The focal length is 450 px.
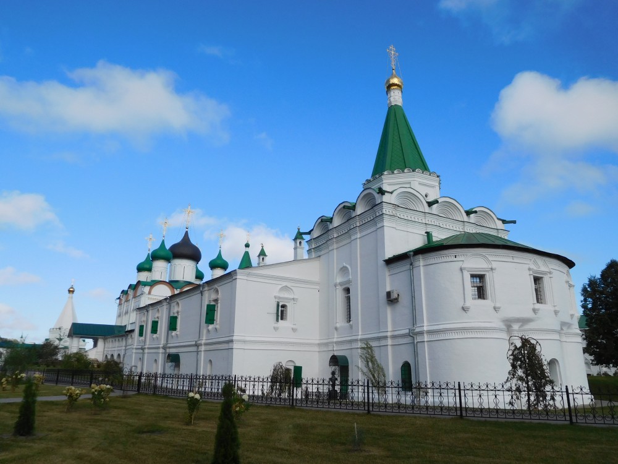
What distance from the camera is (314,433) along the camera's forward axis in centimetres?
987

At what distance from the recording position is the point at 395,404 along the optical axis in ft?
53.0

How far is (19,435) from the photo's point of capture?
353 inches

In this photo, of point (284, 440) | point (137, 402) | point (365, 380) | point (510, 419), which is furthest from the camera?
point (365, 380)

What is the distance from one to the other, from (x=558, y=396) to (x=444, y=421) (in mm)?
6803

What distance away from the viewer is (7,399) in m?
15.2

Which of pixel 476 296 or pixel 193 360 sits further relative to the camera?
pixel 193 360

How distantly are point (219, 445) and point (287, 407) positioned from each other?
8.42 meters

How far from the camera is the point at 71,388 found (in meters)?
12.4

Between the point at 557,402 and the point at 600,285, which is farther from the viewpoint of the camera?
the point at 600,285

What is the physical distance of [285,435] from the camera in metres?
9.61

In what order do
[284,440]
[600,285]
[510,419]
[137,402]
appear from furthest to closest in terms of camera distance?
[600,285], [137,402], [510,419], [284,440]

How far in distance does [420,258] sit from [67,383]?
65.7 ft

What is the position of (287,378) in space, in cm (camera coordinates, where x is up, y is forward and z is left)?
(-612, 1886, 92)

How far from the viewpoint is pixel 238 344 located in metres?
20.3

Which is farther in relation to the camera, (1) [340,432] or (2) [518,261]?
(2) [518,261]

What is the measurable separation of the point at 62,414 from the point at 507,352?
14.1 meters

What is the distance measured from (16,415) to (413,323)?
1293 cm

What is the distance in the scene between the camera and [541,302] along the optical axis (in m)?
17.3

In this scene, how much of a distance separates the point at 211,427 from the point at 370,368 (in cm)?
937

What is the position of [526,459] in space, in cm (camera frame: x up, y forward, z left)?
(-381, 756, -363)

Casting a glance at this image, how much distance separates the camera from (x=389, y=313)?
18562 millimetres

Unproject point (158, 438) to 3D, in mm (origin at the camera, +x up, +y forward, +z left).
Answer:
(-4158, 9094, 3026)
